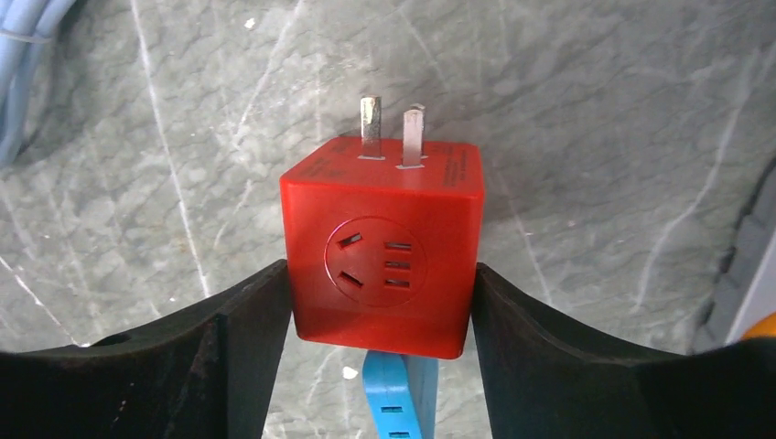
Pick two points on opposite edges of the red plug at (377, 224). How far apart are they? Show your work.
Physical size: about 6.0 cm
Opposite edges: (283, 212), (478, 237)
Apparent size = sqrt((478 - 283)^2 + (237 - 212)^2) = 197 px
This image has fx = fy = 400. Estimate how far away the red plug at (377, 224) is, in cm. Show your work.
Distance from the camera = focal length * physical size / apparent size = 400 * 6.0 / 197 = 12.2 cm
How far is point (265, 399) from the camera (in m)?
0.119
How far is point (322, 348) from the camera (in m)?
0.222
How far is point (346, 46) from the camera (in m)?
0.151
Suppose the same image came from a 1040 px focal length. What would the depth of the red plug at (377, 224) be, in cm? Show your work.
Distance from the camera = focal length * physical size / apparent size = 1040 * 6.0 / 197 = 31.7 cm
